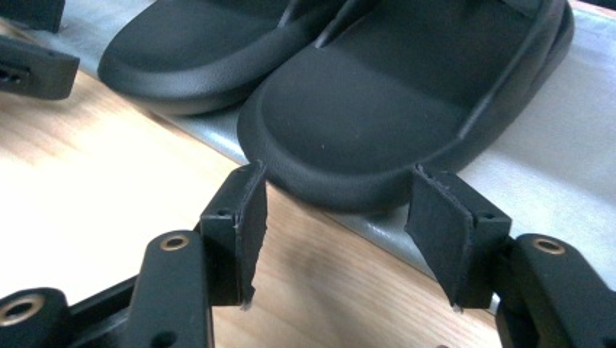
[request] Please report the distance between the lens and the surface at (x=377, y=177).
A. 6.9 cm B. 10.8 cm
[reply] B.
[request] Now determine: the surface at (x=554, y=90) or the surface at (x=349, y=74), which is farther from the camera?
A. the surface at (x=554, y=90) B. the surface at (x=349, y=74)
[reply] A.
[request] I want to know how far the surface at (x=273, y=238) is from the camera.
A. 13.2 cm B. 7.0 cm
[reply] A.
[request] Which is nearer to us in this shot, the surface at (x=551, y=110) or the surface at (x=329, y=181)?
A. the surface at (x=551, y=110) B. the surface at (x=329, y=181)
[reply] B.
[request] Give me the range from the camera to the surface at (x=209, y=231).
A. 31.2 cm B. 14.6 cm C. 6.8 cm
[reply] C.
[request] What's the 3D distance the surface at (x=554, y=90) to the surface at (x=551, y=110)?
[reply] 2.2 cm
